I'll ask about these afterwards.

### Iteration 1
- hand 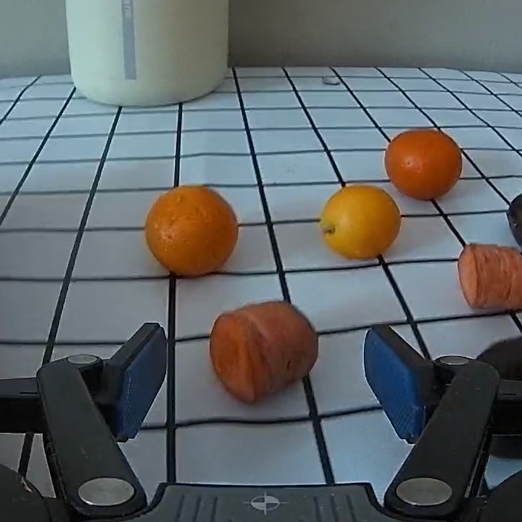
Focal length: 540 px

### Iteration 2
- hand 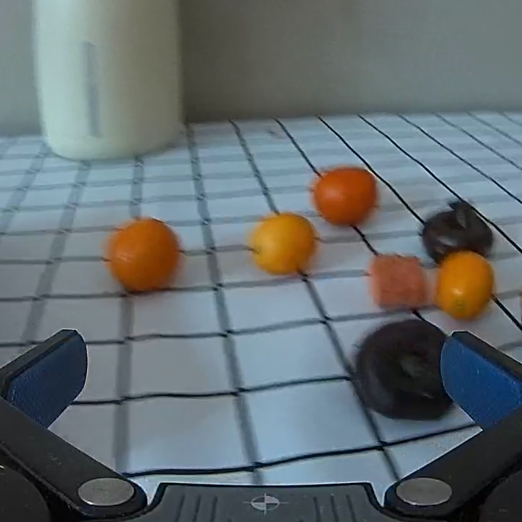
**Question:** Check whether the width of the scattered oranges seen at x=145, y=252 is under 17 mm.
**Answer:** No

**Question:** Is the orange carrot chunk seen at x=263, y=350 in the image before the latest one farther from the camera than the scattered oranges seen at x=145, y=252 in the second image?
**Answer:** No

